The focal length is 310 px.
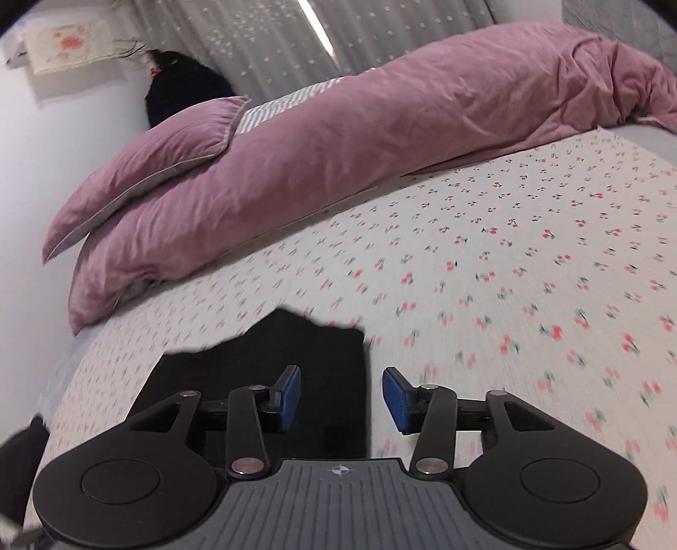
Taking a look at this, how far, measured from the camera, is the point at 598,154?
1.056 feet

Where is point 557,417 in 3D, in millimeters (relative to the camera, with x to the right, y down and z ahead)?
(126, 66, 147)

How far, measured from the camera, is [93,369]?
491 mm

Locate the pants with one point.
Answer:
[271, 372]

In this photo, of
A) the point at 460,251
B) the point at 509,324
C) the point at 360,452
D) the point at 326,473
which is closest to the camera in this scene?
the point at 326,473

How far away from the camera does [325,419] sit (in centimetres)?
19.3

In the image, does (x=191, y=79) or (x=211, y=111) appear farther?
(x=191, y=79)

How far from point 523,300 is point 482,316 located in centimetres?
3.7

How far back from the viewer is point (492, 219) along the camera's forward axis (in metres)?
0.317

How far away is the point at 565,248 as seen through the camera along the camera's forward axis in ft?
0.782

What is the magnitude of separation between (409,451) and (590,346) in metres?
0.139

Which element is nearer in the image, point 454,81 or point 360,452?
point 360,452

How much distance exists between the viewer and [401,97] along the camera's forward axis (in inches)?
17.34

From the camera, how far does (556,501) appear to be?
4.1cm

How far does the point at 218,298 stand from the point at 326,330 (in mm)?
250

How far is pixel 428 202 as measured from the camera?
0.404 meters

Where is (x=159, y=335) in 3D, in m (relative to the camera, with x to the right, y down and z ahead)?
(-0.289, 0.051, 0.451)

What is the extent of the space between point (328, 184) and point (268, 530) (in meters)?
0.516
